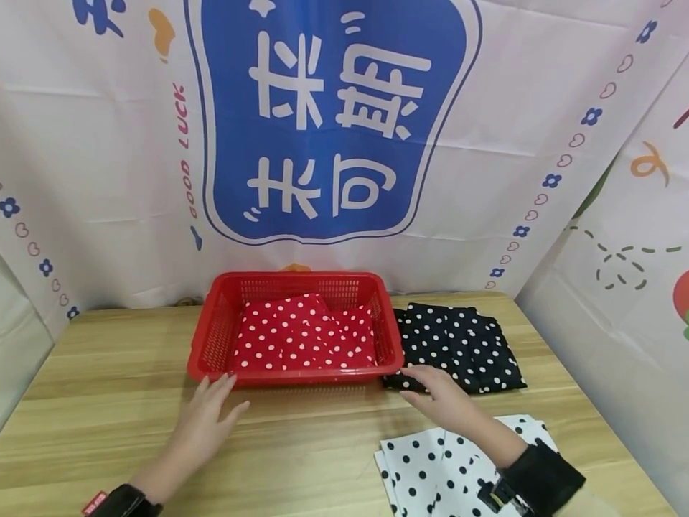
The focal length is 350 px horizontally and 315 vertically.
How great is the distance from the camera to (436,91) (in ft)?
1.729

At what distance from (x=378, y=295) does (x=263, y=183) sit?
325 mm

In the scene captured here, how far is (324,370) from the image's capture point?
620 millimetres

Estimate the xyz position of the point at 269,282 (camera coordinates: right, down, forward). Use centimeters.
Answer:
(-16.1, 5.7, 74.0)

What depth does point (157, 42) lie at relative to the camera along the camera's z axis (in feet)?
1.428

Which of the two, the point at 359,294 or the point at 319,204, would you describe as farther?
the point at 359,294

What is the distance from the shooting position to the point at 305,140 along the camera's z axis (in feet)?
1.745

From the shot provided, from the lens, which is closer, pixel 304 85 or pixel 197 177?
pixel 304 85

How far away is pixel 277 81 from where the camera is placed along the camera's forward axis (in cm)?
46.0

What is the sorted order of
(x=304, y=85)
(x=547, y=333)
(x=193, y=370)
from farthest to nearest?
(x=547, y=333) > (x=193, y=370) > (x=304, y=85)

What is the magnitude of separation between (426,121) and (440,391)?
45.3 centimetres

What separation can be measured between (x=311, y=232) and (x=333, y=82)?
288 millimetres

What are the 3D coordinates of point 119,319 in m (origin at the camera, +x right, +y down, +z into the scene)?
(-0.469, 0.141, 0.727)

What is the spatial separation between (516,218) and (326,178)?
1.440ft

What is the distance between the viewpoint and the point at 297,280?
29.42 inches

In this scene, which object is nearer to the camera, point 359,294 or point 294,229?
point 294,229

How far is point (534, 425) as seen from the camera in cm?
57.7

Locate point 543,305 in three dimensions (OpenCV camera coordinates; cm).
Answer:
(48.4, 12.7, 83.6)

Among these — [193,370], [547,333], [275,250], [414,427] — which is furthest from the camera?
[547,333]

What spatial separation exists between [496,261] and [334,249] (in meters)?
0.413

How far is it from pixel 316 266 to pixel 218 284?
0.653 ft

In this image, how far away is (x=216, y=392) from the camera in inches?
17.28

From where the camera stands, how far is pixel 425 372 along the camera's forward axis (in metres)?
0.478
